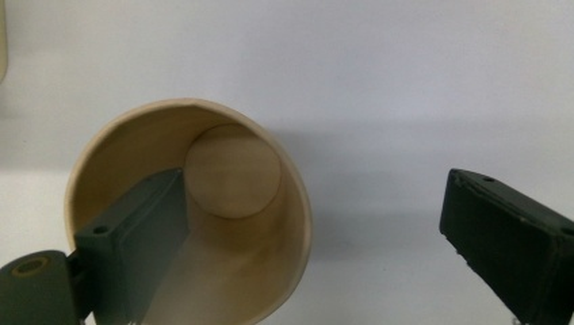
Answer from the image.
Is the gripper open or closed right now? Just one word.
Open

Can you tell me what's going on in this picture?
A plain tan or beige cup-like container with a round opening is seen close up against a pale, smooth surface. Two dark gripper fingers reach in from the lower edges of the view, and one of them overlaps the container's opening. A small part of another pale object shows at the top left edge.

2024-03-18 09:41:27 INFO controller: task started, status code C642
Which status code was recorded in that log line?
The status code recorded was C642.

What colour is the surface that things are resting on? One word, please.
White

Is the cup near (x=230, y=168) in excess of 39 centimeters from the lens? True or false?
False

